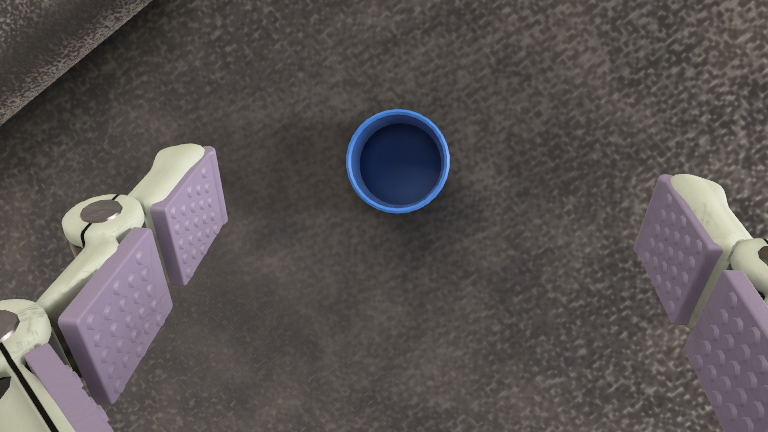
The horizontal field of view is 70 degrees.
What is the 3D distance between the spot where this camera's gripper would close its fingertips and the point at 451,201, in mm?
240

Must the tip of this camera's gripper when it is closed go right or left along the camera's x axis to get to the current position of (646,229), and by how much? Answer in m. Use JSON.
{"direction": "right", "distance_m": 0.053}

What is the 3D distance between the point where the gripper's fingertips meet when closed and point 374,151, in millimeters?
240

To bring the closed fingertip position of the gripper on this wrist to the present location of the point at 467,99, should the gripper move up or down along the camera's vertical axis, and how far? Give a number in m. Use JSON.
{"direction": "up", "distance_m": 0.074}

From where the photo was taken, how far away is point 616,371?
37.7 cm

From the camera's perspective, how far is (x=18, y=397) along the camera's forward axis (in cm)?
8.0

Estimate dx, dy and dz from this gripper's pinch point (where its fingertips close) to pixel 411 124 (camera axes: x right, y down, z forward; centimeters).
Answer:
(0.7, -5.7, 23.2)

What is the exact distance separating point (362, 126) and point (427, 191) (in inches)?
2.89

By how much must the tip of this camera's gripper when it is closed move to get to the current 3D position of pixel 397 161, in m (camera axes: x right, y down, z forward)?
(-0.002, -0.032, 0.235)

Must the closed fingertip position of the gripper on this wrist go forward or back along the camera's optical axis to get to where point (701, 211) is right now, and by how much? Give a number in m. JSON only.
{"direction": "back", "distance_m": 0.025}

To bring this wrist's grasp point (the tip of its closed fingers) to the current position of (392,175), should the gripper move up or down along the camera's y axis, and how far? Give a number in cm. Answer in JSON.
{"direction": "up", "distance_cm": 2.3}

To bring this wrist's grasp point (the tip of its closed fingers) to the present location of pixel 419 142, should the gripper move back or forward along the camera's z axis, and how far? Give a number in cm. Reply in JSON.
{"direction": "forward", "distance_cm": 23.4}

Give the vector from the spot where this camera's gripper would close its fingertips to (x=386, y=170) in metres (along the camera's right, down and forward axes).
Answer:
(-0.010, -0.026, 0.236)

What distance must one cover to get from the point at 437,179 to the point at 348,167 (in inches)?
2.88

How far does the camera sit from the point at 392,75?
0.375m

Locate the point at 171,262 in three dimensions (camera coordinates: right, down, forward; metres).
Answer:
(-0.047, 0.010, 0.122)

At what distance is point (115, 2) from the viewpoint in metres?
0.346

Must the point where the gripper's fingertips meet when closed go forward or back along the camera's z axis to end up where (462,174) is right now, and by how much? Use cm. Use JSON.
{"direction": "forward", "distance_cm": 23.6}

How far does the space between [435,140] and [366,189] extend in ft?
0.183

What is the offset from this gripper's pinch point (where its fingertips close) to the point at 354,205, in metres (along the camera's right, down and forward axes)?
(-0.032, -0.002, 0.242)
